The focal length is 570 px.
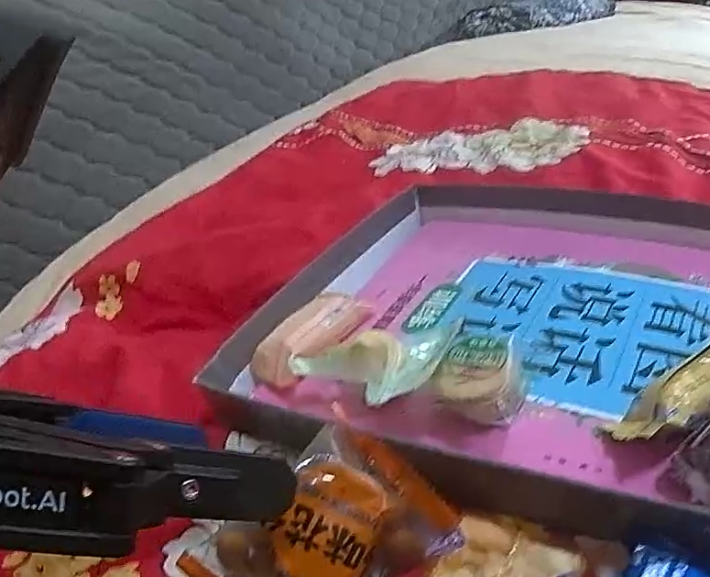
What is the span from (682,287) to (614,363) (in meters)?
0.080

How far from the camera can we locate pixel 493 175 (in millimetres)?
458

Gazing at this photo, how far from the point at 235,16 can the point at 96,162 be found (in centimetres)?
34.8

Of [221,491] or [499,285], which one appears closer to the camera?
[221,491]

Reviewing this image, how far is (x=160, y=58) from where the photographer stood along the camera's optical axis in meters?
0.782

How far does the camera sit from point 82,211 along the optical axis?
27.73 inches

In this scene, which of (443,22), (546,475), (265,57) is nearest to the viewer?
(546,475)

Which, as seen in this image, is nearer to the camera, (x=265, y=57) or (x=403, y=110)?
(x=403, y=110)

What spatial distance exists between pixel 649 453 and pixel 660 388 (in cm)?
2.7

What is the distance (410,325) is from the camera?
30.9 cm

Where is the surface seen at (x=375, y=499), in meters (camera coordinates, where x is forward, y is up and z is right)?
(0.177, -0.069, 0.006)

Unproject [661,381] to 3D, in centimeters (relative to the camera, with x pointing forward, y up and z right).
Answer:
(18.9, -3.1, 11.5)

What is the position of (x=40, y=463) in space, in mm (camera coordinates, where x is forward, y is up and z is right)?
(85, -25, -57)

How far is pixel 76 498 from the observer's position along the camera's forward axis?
8.9cm

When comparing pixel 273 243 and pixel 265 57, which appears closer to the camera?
pixel 273 243

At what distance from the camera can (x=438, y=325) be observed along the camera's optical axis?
0.302m

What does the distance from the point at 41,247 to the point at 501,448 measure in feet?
2.179

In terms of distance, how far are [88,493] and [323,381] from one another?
0.637 ft

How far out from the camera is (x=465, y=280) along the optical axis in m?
0.334

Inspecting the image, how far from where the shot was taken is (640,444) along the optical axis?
0.194 m

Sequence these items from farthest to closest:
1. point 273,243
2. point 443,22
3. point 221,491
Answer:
1. point 443,22
2. point 273,243
3. point 221,491

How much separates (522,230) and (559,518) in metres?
0.237

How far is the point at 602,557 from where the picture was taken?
0.158 m
